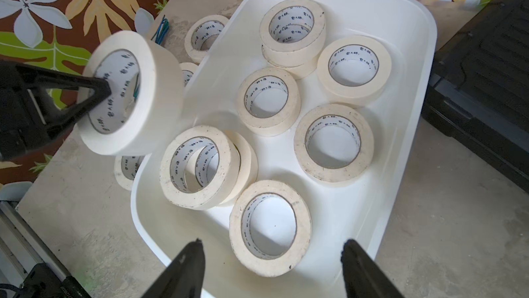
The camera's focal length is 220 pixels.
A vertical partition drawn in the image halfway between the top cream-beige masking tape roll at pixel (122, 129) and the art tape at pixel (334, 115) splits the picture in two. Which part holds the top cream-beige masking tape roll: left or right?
Left.
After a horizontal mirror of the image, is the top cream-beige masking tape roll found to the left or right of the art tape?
Right.
